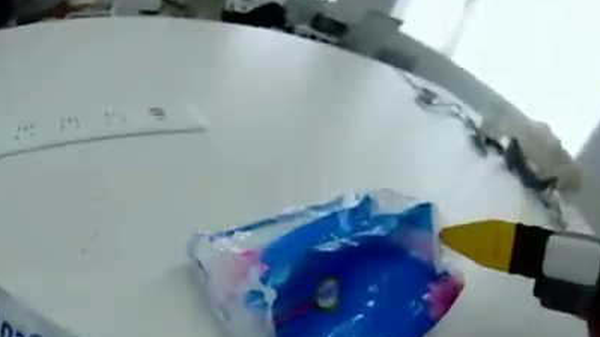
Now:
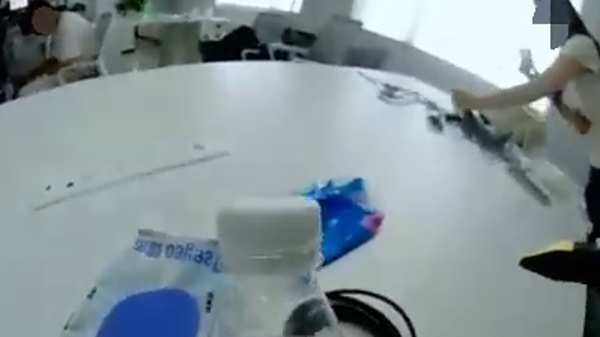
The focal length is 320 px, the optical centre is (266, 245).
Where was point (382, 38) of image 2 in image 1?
[418, 44]
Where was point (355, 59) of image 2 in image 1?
[386, 57]
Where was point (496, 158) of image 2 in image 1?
[536, 201]
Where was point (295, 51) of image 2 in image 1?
[322, 38]
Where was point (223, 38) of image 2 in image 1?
[249, 11]
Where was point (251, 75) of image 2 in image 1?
[263, 45]
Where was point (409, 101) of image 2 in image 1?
[447, 113]
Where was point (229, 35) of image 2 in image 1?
[256, 9]
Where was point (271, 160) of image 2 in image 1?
[268, 152]
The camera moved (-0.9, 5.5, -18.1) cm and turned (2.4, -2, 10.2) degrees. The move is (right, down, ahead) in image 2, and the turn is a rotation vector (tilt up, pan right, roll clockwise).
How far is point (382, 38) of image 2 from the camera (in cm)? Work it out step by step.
Match in image 1: (418, 44)
Lens distortion: too large to triangulate
Depth by eye ≈ 205.1 cm
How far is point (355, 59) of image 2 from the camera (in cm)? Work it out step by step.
Match in image 1: (386, 57)
Lens distortion: too large to triangulate
Depth by eye ≈ 230.8 cm
